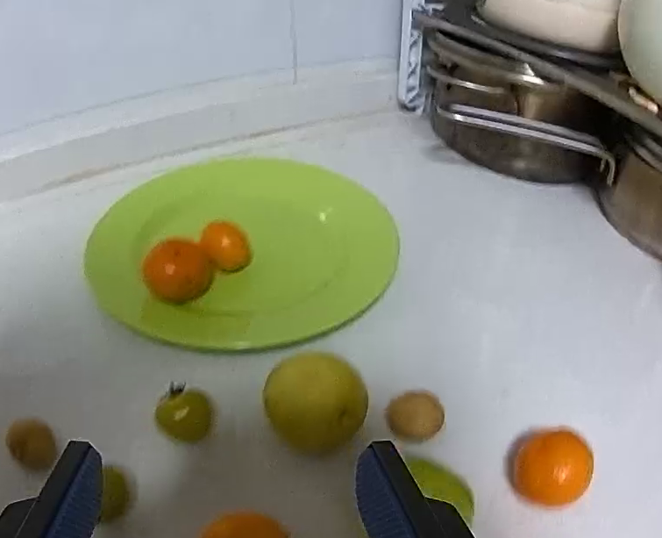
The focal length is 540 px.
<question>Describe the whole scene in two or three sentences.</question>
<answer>A green plate holding two small orange fruits sits on a white surface, with more orange, green, yellowish and brown round items scattered in front of it. Metal pots stand in a rack at the upper right, near a pale wall. Two dark gripper fingers reach in from the bottom edge.</answer>
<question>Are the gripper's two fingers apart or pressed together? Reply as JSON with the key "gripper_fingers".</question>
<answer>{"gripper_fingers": "apart"}</answer>
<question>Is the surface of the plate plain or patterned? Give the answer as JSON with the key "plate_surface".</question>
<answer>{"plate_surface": "plain"}</answer>
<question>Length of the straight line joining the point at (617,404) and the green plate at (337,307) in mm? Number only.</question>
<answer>191</answer>
